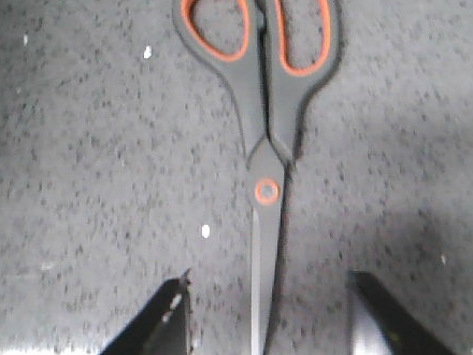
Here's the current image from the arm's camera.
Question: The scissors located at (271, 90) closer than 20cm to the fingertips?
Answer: Yes

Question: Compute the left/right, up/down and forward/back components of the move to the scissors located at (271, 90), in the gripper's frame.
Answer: 0.3cm to the right / 2.1cm up / 13.9cm forward

